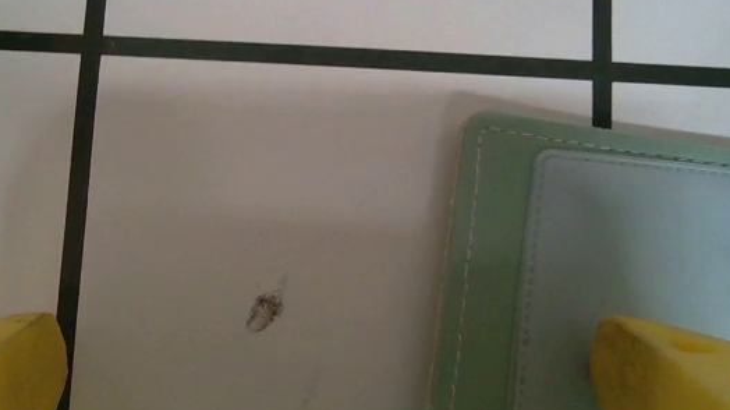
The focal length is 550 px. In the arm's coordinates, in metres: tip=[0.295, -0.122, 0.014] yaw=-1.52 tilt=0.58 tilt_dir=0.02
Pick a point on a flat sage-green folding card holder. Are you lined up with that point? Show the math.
Flat sage-green folding card holder: at (601, 265)
Where the gripper would land: (325, 332)
Offset right in the image ≈ 0.052 m
Offset up in the image ≈ 0.012 m
Image right, in the arm's axes = (cos(yaw), sin(yaw)) = (cos(-1.52), sin(-1.52)) = (0.051, -0.999)
Image up, in the arm's axes = (-sin(yaw), cos(yaw)) = (0.999, 0.051)
Move = offset right * image right + offset up * image up = 0.052 * (0.051, -0.999) + 0.012 * (0.999, 0.051) = (0.015, -0.051) m
Goal = tip + move = (0.295, -0.122) + (0.015, -0.051) = (0.310, -0.173) m
Length of the move = sqrt(0.015^2 + (-0.051)^2) = 0.053 m
Lined up (within 0.02 m)? 0.053 >= 0.02, so no
